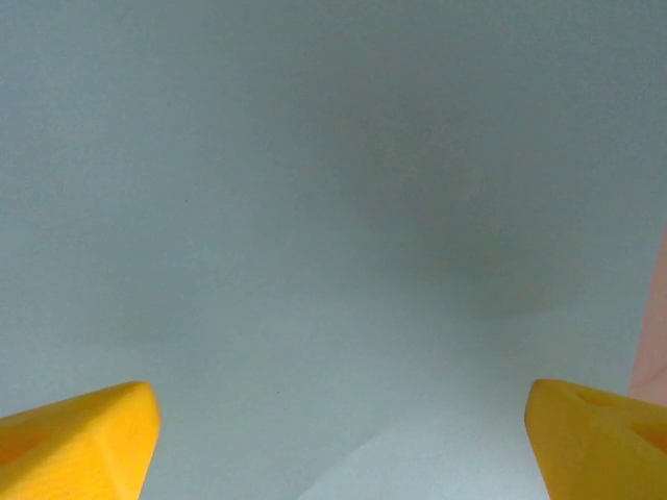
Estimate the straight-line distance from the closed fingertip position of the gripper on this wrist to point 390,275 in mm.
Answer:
34

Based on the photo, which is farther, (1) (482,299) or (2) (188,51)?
(1) (482,299)

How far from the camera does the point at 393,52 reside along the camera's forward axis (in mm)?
91

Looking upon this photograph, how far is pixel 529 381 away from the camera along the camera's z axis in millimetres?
122

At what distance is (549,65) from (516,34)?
1.1 cm

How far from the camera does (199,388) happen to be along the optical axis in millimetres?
117

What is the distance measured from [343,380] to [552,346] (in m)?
0.062

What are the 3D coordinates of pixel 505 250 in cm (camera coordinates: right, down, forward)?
(4.5, 0.0, 10.8)

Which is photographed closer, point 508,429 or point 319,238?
point 319,238

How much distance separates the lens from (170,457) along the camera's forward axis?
4.92 inches

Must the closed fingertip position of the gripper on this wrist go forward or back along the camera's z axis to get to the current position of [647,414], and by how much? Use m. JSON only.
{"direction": "back", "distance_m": 0.022}

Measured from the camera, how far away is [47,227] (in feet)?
0.327

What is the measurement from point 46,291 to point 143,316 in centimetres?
2.5

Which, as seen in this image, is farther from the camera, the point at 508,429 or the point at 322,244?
the point at 508,429

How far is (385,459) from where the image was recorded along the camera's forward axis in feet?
0.425

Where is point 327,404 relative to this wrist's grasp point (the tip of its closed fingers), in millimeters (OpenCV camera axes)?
(-3, 11, 28)

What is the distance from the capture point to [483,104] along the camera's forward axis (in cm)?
9.5

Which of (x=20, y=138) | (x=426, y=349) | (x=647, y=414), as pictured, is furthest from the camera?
(x=426, y=349)

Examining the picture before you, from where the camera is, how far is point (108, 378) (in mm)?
115

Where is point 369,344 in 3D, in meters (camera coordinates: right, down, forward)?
(0.010, 0.027, 0.115)

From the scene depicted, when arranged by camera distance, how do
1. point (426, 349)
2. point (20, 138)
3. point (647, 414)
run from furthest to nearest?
1. point (426, 349)
2. point (20, 138)
3. point (647, 414)

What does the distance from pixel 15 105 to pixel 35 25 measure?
1.8 centimetres

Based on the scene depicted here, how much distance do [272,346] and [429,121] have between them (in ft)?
0.235

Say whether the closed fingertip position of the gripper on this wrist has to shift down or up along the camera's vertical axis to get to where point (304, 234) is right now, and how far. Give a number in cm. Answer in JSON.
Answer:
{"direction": "up", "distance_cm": 3.9}

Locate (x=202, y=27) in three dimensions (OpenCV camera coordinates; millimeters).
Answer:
(-28, -48, 87)

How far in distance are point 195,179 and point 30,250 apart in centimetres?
4.6

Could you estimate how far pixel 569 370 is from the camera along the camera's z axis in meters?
0.122
